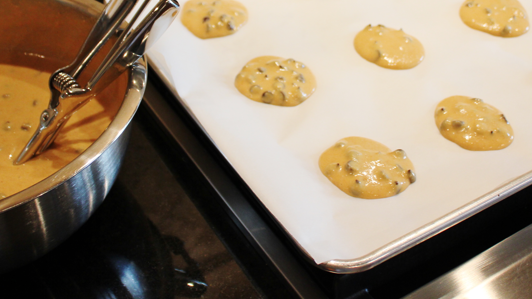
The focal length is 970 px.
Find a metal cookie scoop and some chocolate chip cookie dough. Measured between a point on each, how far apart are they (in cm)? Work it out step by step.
Metal cookie scoop: pixel (114, 58), depth ≈ 65.1 cm
Chocolate chip cookie dough: pixel (367, 168), depth ≈ 69.9 cm
Offset across the image ≈ 19.0 cm
Depth offset = 69.9 - 65.1 = 4.8 cm
Distance = sqrt(offset across the image^2 + depth offset^2) = sqrt(19.0^2 + 4.8^2) = 19.6 cm
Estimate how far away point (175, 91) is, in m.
0.747
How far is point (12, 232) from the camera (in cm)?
58.5
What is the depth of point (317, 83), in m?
0.784
